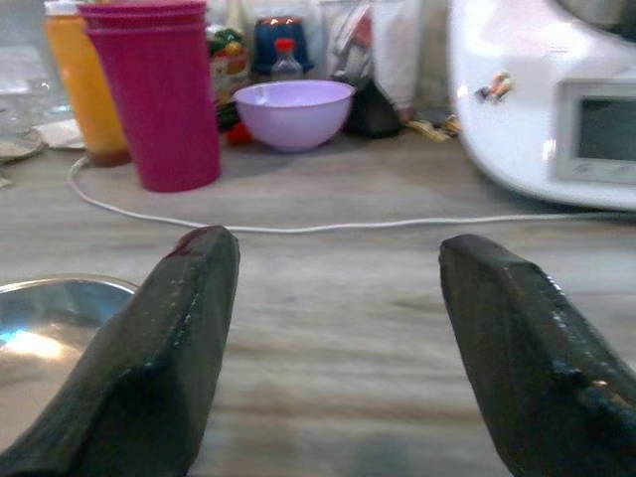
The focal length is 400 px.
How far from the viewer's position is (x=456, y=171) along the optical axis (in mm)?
406

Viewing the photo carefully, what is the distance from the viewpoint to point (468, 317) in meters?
0.084

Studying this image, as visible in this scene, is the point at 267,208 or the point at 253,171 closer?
the point at 267,208

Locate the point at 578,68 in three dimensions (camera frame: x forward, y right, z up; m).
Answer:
(0.317, 0.210, 0.131)

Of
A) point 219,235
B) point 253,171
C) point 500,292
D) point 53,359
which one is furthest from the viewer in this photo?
point 253,171

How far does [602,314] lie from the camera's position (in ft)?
0.727

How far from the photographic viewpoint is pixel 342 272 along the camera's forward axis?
0.265 m

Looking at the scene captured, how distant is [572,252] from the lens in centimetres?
27.5

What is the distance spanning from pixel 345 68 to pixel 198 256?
0.525 m

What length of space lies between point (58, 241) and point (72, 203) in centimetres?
8.0

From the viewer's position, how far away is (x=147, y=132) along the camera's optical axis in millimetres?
366

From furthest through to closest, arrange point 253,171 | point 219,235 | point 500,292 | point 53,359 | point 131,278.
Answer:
point 253,171
point 131,278
point 53,359
point 219,235
point 500,292

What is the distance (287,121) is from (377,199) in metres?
0.145

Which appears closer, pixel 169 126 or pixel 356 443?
pixel 356 443

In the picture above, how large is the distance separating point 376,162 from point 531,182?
0.169 metres

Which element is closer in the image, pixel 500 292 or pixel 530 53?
pixel 500 292

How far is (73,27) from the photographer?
397mm

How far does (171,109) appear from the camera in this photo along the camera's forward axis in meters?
0.359

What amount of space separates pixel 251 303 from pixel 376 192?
180 mm

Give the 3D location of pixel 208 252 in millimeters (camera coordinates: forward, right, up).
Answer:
(79, -22, -4)

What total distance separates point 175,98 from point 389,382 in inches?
11.81

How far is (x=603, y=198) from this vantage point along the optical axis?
0.293 meters

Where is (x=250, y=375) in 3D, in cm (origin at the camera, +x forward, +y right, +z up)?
(19.5, -3.2, -7.0)
